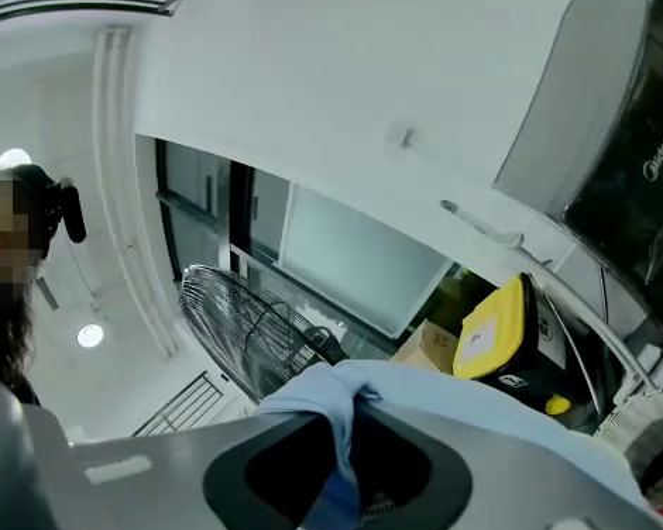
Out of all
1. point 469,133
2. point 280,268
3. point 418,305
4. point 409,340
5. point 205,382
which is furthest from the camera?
point 205,382

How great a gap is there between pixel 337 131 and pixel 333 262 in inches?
36.90

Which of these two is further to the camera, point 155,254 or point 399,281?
point 155,254

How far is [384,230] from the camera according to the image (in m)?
1.349

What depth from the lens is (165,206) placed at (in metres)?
2.895

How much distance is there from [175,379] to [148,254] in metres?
2.805

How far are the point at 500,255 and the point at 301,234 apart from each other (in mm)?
1355

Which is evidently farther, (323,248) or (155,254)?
(155,254)

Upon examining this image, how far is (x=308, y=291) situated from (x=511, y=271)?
1.475 meters

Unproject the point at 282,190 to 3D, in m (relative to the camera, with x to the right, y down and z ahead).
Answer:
(-0.398, -0.609, 1.727)

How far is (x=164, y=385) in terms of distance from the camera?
3556mm

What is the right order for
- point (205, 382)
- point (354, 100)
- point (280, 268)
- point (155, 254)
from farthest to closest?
point (205, 382) → point (155, 254) → point (280, 268) → point (354, 100)

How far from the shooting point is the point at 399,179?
874mm

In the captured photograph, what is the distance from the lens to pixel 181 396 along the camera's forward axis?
11.598 ft

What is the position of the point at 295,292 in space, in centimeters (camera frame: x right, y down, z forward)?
(-32.3, 24.2, 188.6)

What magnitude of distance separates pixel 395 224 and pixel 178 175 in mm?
2983

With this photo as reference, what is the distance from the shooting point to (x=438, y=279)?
127.8 centimetres

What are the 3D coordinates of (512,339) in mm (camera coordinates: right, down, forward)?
(574, 218, 515)

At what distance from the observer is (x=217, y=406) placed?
3617 mm

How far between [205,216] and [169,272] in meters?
1.926

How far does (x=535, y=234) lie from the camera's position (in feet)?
2.118

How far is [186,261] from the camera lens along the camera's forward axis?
10.485ft

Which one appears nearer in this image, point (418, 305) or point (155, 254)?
point (418, 305)
